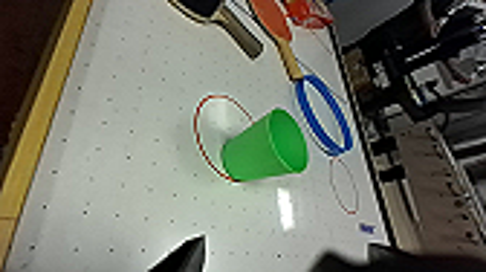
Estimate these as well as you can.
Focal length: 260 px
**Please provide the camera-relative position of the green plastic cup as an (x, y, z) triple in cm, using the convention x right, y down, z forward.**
(2.3, 2.0, 27.6)

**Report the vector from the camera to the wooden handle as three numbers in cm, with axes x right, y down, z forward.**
(9.6, -17.1, 56.1)

